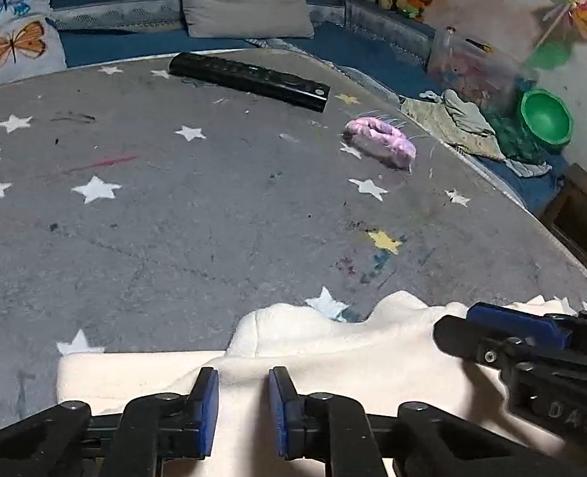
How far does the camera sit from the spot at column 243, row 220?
Roughly 0.260 m.
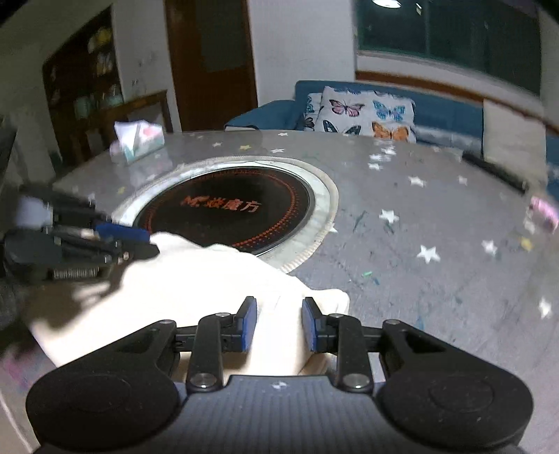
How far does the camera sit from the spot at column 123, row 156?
Roughly 0.491 m.
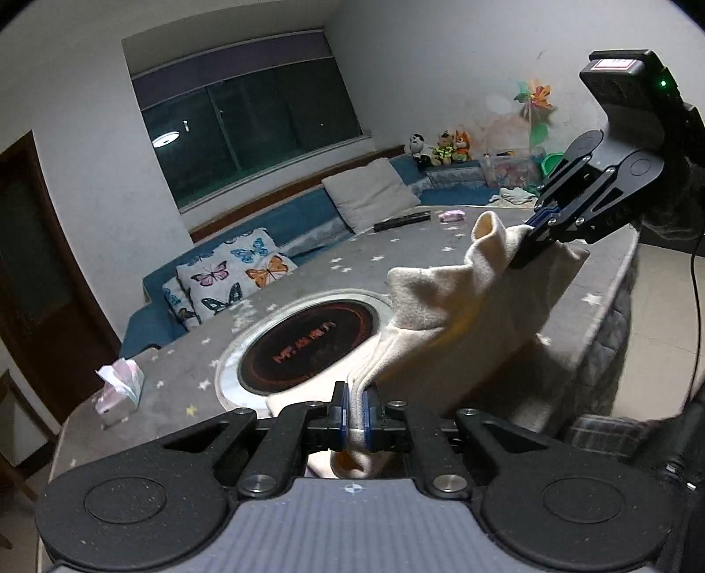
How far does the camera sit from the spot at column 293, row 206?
Roughly 2.102 m.
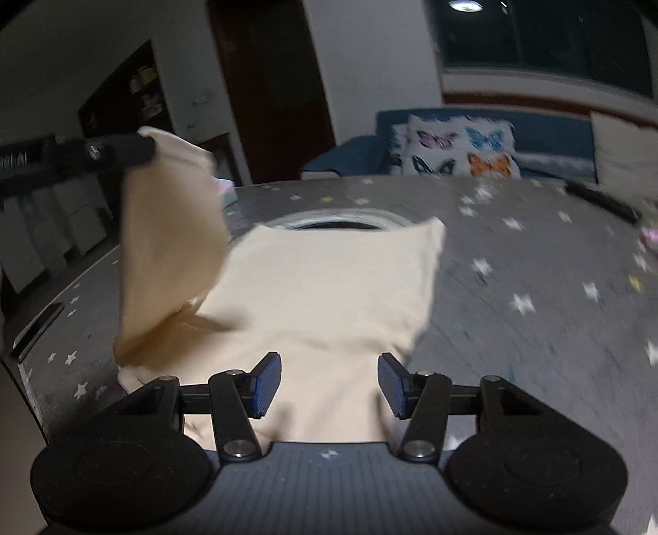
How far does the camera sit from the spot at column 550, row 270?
Roughly 0.261 m.
